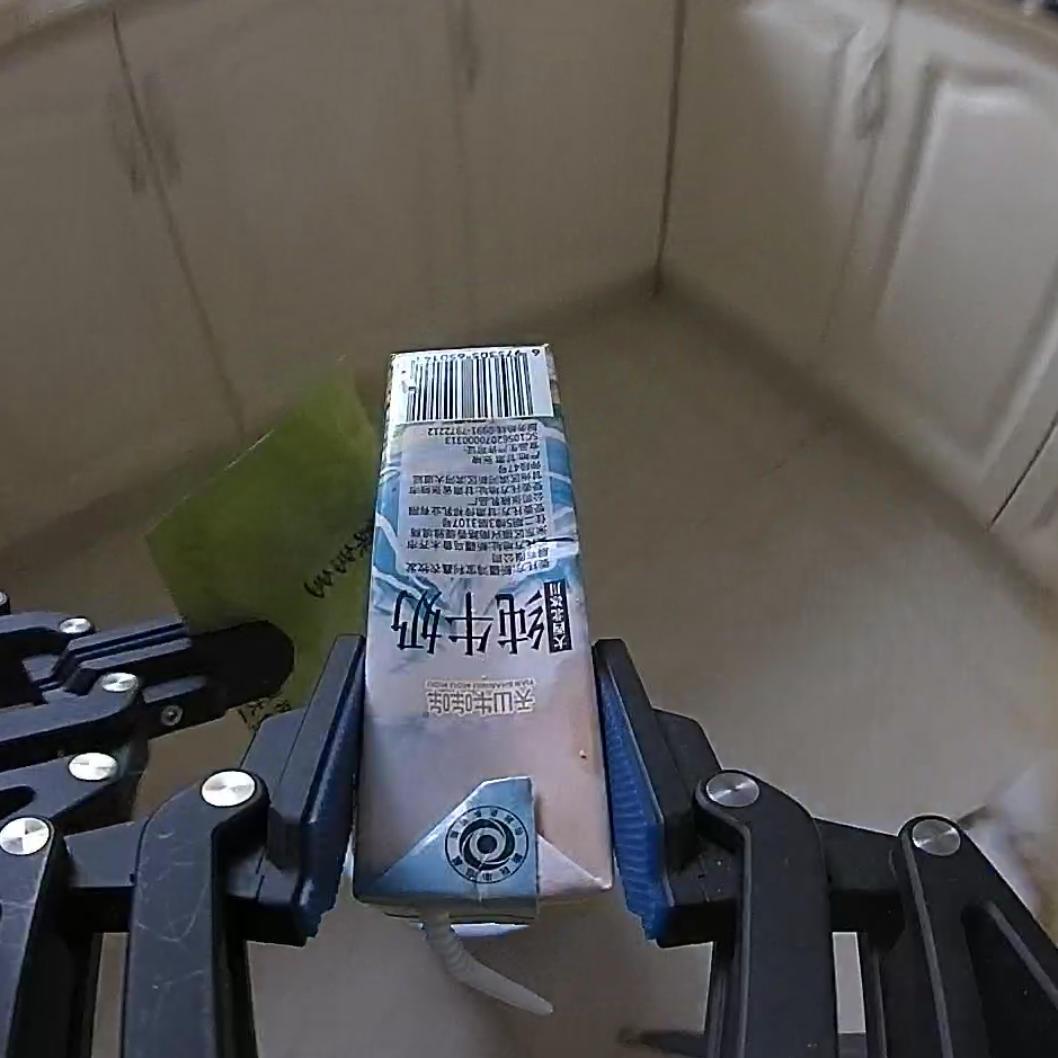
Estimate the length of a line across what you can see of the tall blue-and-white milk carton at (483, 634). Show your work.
Actual size ≈ 3.6 cm
Edges: (367, 638), (587, 631)
Size in the image = sqrt((587 - 367)^2 + (638 - 631)^2) = 220 px
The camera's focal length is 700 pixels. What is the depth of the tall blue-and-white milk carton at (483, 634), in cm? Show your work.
Depth = focal length * actual size / size in the image = 700 * 3.6 / 220 = 11.5 cm
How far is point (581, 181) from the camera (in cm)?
106.9
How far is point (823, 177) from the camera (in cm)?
86.7
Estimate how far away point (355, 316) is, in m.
1.029
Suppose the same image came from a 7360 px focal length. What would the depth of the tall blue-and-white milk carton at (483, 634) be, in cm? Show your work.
Depth = focal length * actual size / size in the image = 7360 * 3.6 / 220 = 120.4 cm
